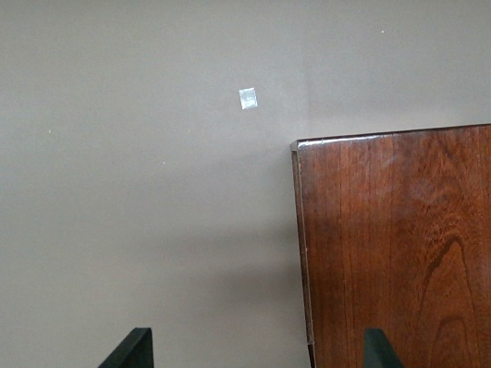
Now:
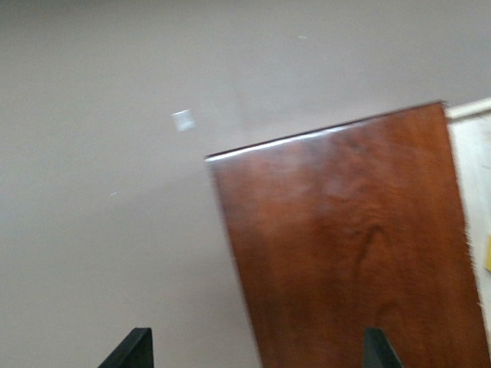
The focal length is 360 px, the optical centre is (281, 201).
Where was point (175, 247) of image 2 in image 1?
[219, 226]
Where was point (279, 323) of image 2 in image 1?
[341, 320]
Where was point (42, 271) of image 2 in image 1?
[80, 232]
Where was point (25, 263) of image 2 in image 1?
[64, 222]
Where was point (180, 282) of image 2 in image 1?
[219, 262]
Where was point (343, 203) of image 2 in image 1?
[426, 209]
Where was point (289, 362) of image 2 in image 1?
[344, 361]
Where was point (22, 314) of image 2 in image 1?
[54, 272]
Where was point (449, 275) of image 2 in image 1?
out of view
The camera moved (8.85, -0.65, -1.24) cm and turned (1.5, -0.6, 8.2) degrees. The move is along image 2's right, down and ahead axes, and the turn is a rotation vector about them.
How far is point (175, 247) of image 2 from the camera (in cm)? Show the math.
Same point in image 1: (219, 226)
Lens distortion: small
With the camera's turn undone = (219, 226) rotated by (-1.5, 0.6, -8.2) degrees = (228, 244)
Parallax in x = 228 − 175 = 53 px
Pixels from centre = 228 − 281 = -53 px
Depth = (focal length × move right − pixels from centre × move ahead) ÷ parallax = (360 × 8.85 − (-53) × (-1.24)) ÷ 53 = (3186 − 65.72) ÷ 53 = 3120.28 ÷ 53 = 58.9 cm
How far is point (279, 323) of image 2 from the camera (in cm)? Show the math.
Same point in image 1: (341, 320)
Lens distortion: small
With the camera's turn undone = (341, 320) rotated by (-1.5, 0.6, -8.2) degrees = (363, 321)
Parallax in x = 363 − 279 = 84 px
Pixels from centre = 363 − 281 = 82 px
Depth = (focal length × move right − pixels from centre × move ahead) ÷ parallax = (360 × 8.85 − 82 × (-1.24)) ÷ 84 = (3186 − (-101.68)) ÷ 84 = 3287.68 ÷ 84 = 39.1 cm
